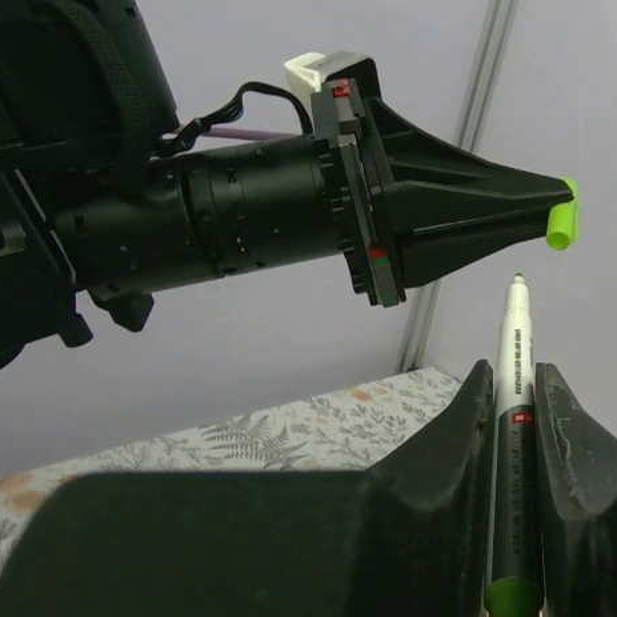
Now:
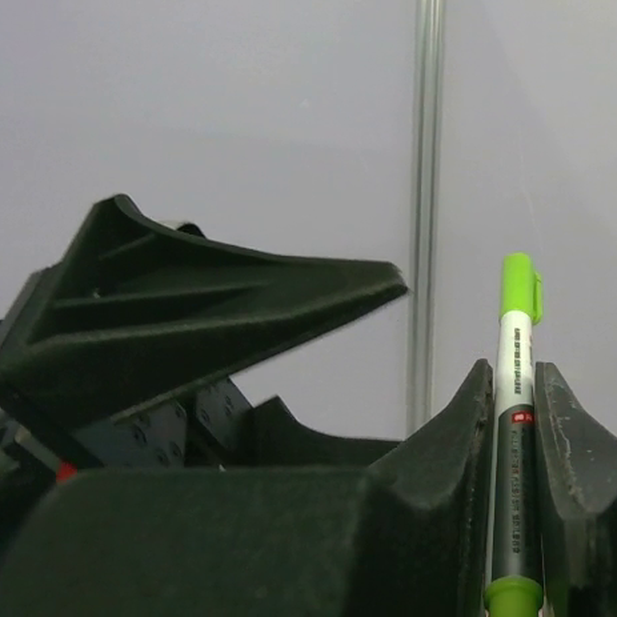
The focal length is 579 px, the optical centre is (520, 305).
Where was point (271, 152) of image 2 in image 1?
[350, 4]
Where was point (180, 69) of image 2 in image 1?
out of view
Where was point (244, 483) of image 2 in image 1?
on the gripper
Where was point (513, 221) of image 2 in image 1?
[561, 136]
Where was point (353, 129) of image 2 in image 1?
[431, 5]
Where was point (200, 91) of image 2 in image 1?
out of view
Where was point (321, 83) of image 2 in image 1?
out of view
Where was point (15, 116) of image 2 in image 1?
out of view
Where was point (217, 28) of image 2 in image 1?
out of view
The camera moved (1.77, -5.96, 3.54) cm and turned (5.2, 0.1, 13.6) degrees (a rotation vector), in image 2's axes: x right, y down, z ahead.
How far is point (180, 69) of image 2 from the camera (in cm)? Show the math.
In image 1: out of view, so can't triangulate
Estimated depth: about 57.8 cm
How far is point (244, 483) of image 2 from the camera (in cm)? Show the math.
In image 1: it moves with the camera, so can't triangulate
Estimated depth: about 3.4 cm
